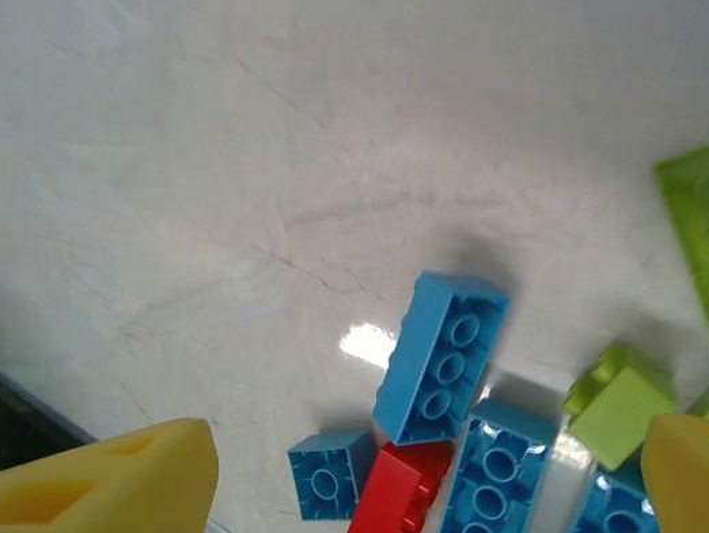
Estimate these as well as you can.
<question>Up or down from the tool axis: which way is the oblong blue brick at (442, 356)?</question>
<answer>Move down.</answer>
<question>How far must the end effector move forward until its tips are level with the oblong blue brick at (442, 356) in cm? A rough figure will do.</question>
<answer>Looks like 9cm.</answer>
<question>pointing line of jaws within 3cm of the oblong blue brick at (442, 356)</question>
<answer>No</answer>
